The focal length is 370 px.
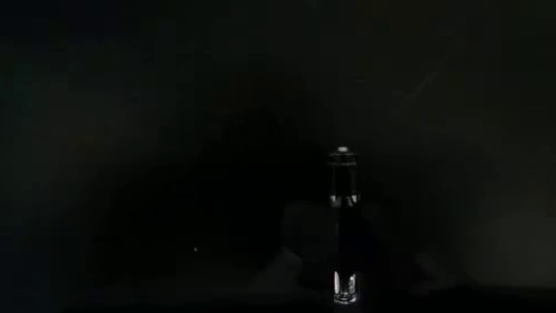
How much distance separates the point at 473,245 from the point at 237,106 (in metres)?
0.081

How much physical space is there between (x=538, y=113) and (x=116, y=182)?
0.120 m

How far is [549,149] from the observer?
4.02 inches

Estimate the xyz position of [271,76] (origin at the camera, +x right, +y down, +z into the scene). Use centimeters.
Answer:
(-0.2, -2.1, 9.8)

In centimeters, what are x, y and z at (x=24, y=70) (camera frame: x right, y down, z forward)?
(-6.2, -2.1, 9.4)

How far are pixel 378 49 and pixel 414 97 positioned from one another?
17 millimetres

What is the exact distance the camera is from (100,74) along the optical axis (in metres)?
0.094

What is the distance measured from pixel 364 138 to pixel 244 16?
0.045 metres

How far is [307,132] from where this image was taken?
0.101 m

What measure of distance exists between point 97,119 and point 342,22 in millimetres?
68

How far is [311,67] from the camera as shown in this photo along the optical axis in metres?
0.097

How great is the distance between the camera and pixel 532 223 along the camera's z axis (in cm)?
10.5

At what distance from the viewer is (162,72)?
95 mm

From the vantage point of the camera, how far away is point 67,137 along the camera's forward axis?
0.317 ft

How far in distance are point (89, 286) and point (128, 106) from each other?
0.052 metres

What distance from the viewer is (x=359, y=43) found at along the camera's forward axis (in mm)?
96

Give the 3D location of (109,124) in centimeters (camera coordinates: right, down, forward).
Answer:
(-4.3, -0.8, 9.6)

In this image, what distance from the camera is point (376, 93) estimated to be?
3.89 inches
